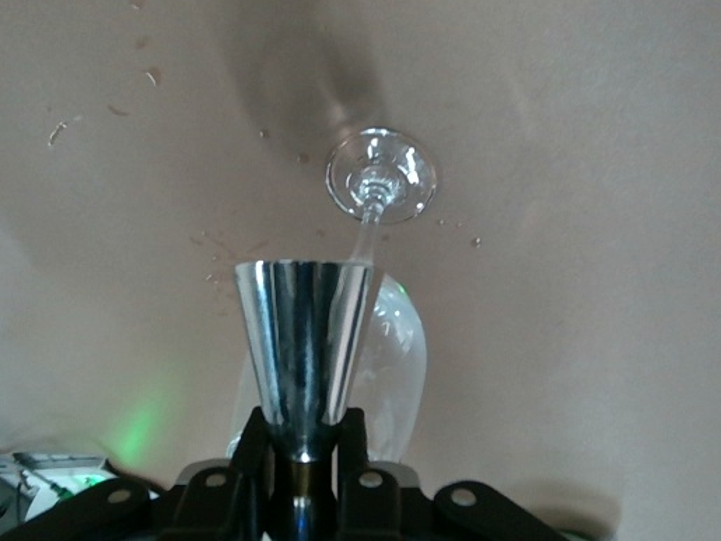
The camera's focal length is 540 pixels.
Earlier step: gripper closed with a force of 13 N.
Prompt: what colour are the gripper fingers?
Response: Black

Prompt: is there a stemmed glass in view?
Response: Yes, there is.

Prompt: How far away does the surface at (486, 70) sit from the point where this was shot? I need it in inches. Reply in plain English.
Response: It's 11.1 inches away.

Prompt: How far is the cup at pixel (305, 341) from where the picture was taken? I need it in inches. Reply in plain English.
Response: Maybe 5.0 inches.

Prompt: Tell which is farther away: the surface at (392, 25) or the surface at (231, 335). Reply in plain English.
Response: The surface at (231, 335) is the more distant one.

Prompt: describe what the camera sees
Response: A black gripper holds a shiny metal jigger in front of a clear stemmed glass, with small droplets or bits scattered on a plain beige-grey surface.

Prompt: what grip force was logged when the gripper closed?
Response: 13 N

